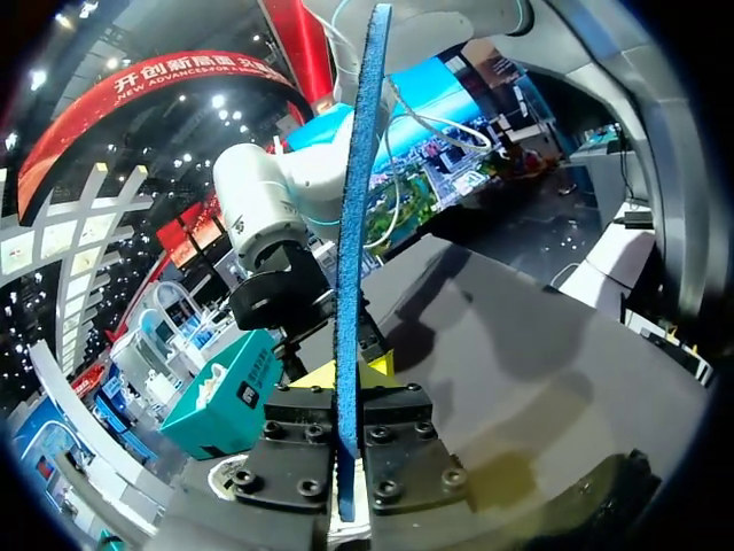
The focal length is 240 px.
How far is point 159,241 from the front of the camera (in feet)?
17.430

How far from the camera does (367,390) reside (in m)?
0.085

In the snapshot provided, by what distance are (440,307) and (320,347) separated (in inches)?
14.08

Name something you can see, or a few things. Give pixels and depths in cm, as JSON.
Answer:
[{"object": "insole", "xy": [352, 230], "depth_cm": 7.2}]

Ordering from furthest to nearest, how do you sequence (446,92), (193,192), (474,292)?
(193,192) > (446,92) > (474,292)

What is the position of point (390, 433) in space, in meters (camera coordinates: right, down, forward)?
(0.010, 0.051, 0.065)

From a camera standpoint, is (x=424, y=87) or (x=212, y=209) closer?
(x=424, y=87)

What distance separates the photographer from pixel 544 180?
2.184 m

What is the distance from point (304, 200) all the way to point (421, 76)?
2.313m

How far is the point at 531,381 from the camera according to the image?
204 mm

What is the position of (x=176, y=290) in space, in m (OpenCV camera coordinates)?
(-4.530, 0.403, 4.784)

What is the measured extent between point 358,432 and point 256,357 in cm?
58.5

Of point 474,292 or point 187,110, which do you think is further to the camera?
point 187,110

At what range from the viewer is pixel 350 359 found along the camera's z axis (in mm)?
76

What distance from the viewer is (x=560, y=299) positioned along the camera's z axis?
258 mm

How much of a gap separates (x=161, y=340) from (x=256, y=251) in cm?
615.2

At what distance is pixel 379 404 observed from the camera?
7.5 centimetres

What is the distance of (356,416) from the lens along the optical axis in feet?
0.248
